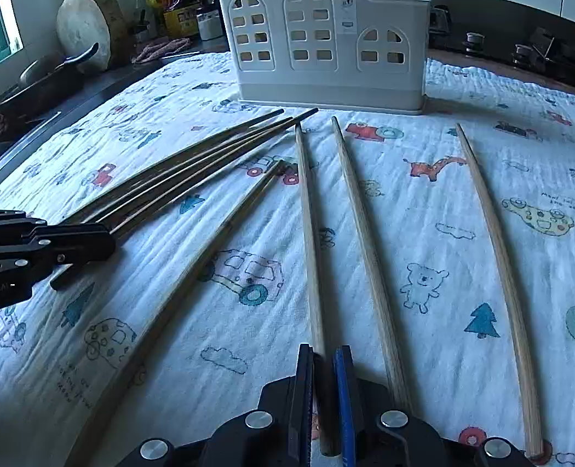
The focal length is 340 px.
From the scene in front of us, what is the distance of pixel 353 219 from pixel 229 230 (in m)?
0.069

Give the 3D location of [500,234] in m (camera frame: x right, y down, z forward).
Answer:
(0.112, -0.002, 0.154)

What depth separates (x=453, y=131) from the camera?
24.7cm

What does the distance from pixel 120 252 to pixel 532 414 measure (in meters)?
0.230

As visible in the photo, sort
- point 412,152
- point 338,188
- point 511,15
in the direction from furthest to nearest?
1. point 511,15
2. point 412,152
3. point 338,188

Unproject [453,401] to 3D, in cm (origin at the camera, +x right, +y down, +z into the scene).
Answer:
(6.1, 6.2, 10.3)

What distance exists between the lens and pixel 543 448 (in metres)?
0.079

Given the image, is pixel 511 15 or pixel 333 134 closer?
pixel 333 134

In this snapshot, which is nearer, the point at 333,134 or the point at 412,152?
the point at 412,152

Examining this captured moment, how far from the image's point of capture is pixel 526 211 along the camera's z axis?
0.168 meters

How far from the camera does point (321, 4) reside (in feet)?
0.768

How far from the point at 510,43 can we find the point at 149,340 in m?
0.970

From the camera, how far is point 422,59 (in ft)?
0.801

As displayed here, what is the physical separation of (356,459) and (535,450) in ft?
0.262

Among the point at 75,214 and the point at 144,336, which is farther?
the point at 75,214

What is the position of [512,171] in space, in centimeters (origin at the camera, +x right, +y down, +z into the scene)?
(15.9, -4.9, 20.0)

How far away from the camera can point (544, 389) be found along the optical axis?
0.095m

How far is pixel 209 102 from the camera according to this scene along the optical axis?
0.360 m

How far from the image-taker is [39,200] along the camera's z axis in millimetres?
278

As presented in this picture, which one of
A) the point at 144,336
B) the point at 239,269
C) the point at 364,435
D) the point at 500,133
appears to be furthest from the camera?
the point at 500,133

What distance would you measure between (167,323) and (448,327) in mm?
127

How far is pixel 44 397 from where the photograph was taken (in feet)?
0.411

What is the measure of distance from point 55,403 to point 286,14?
0.322m
